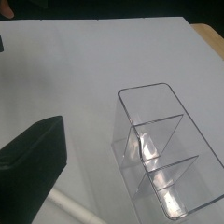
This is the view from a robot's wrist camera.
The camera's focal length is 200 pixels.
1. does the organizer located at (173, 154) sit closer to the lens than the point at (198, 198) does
no
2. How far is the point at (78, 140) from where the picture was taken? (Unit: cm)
28.7cm
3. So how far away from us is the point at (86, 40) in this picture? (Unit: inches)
17.4in
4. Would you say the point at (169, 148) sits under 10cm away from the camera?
no
